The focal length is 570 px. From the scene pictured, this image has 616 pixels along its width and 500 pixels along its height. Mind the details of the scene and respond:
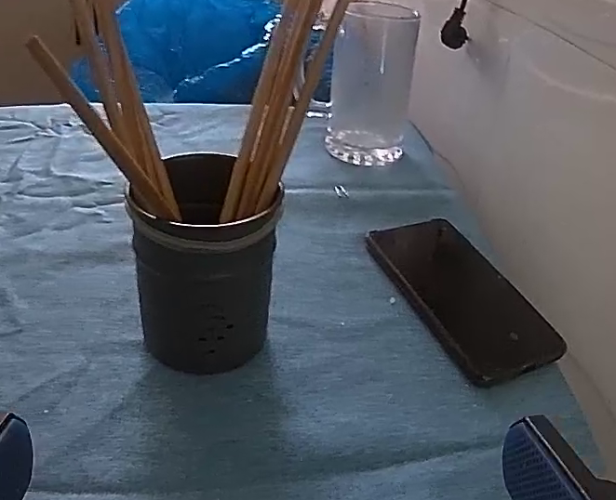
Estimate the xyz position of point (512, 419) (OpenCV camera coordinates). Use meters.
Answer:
(0.117, 0.096, 0.301)

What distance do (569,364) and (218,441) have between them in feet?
1.26

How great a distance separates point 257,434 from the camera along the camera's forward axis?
0.917 feet

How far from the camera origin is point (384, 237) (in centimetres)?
43.1

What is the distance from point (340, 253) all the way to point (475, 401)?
15.8 cm

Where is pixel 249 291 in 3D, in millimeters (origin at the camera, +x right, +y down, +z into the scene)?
(-30, 21, 292)

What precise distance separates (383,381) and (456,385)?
1.73 inches

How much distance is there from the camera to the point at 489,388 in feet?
1.05

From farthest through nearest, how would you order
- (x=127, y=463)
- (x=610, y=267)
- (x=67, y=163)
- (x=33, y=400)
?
(x=67, y=163), (x=610, y=267), (x=33, y=400), (x=127, y=463)

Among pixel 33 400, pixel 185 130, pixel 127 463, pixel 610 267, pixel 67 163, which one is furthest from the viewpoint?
pixel 185 130

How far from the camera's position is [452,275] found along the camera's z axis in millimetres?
396

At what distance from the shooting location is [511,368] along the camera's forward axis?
12.78 inches

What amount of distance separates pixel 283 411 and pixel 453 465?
3.72 inches

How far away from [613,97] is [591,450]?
30.8cm

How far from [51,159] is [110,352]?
0.28 m

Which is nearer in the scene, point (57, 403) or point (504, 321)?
point (57, 403)

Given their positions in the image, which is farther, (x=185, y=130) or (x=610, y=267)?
(x=185, y=130)

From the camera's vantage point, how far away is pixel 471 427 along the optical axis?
295 mm

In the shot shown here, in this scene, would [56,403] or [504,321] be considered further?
[504,321]

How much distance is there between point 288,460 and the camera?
268mm

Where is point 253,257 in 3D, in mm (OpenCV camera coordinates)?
(-27, 4, 279)

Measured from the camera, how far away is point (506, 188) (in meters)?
0.65

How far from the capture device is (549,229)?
55.2 cm
